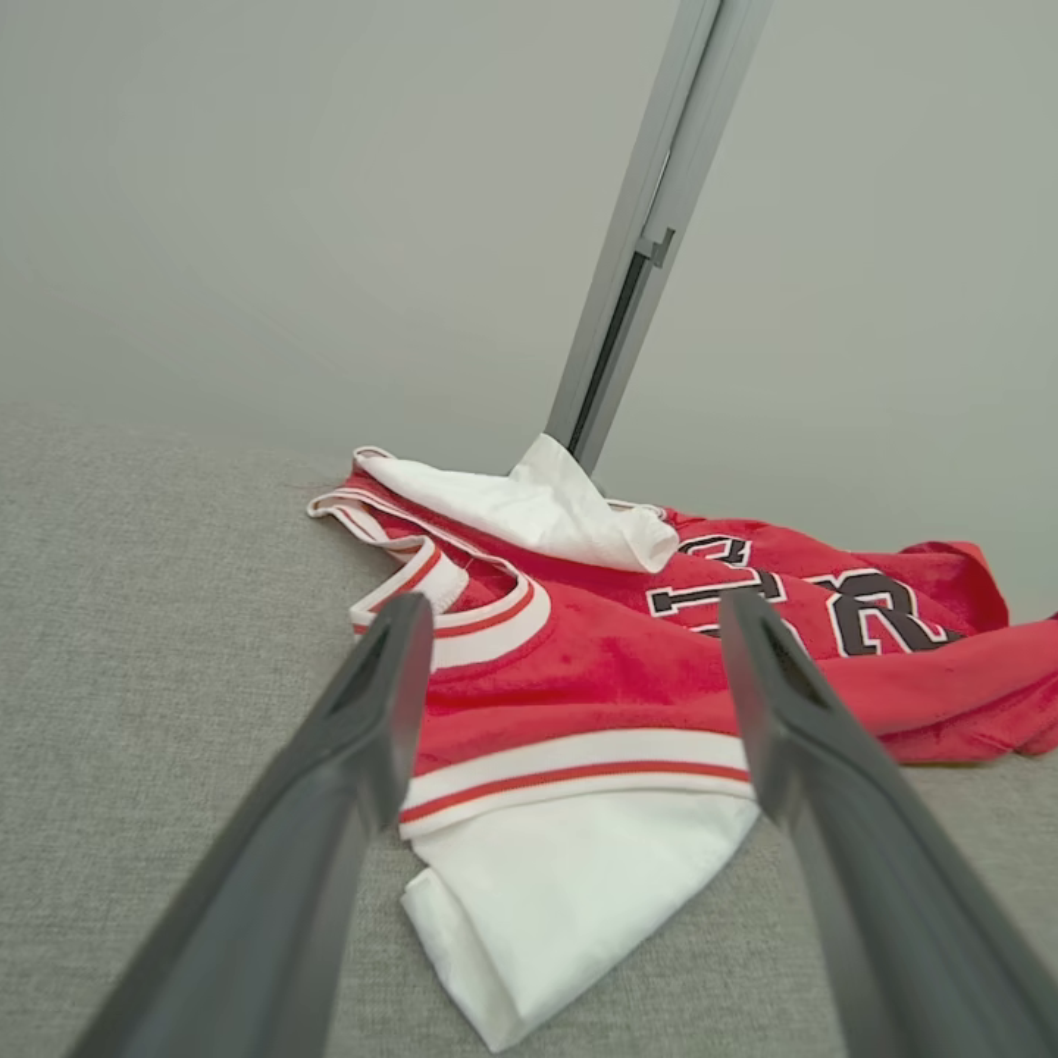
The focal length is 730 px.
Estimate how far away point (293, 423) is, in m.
0.693
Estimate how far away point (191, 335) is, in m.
0.630
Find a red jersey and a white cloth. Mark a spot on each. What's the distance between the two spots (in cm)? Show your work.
Red jersey: pixel (582, 707), depth: about 23.9 cm
White cloth: pixel (556, 879), depth: about 19.6 cm
Gap in the image plane: about 3.9 cm
Depth gap = 23.9 - 19.6 = 4.3 cm
Straight-line distance = sqrt(gap in the image plane^2 + depth gap^2) = sqrt(3.9^2 + 4.3^2) = 5.8 cm
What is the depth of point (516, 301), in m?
0.670
